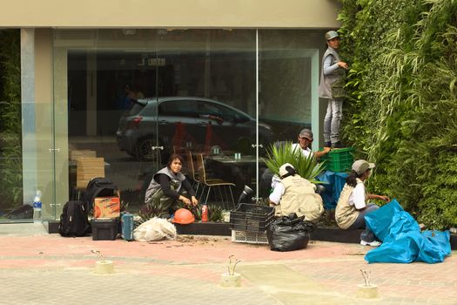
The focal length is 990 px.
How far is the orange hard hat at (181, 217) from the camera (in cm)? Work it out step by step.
Edges: (171, 219), (194, 219)
True span ≈ 34.4 cm
Span in pixels = 194 − 171 = 23 px
Distance = focal length × true span / span in pixels = 990 × 34.4 / 23 = 1480.7 cm
